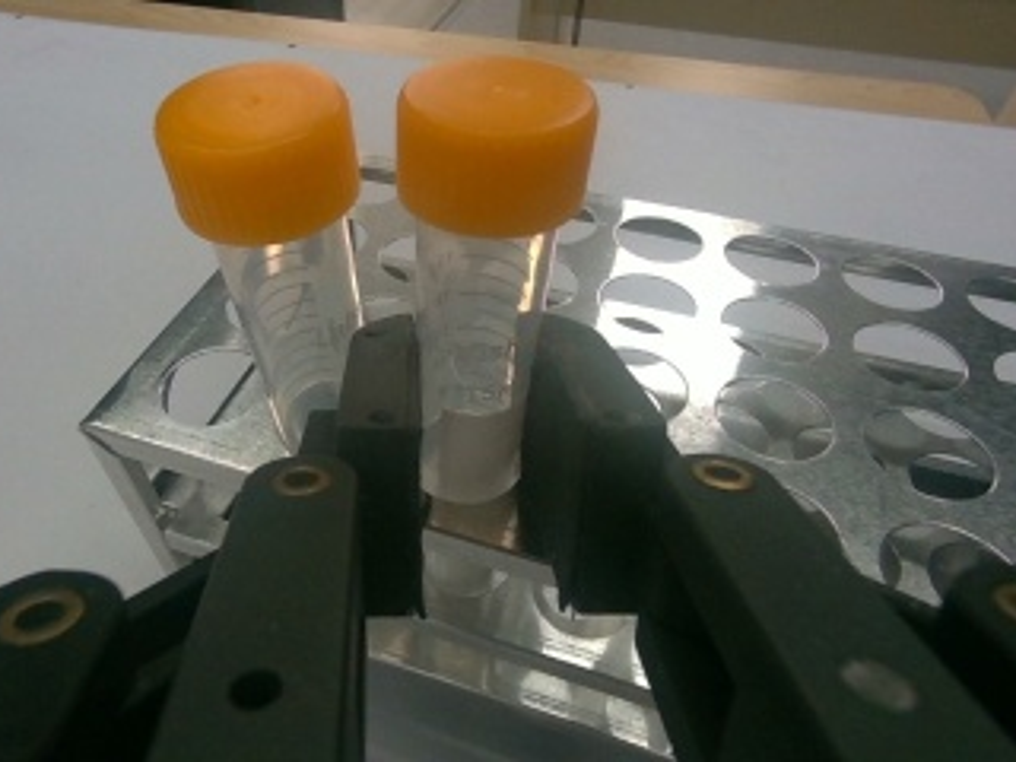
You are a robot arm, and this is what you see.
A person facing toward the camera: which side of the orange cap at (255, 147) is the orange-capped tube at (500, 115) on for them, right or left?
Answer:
Left
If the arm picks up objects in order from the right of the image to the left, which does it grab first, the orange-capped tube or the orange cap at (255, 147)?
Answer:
The orange-capped tube
